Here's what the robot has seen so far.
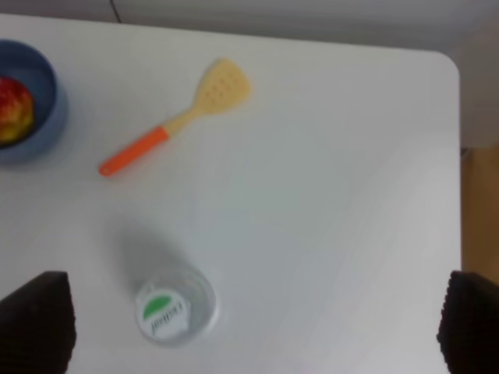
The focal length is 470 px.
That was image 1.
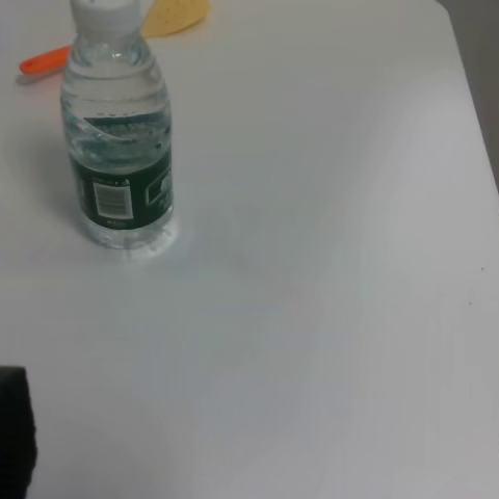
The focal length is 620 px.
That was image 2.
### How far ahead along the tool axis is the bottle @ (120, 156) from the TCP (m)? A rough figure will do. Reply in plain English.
0.24 meters.

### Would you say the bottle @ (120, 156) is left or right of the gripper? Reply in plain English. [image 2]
Left for the bottle @ (120, 156).

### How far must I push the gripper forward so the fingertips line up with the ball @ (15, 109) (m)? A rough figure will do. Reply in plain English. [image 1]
0.35 meters forward.

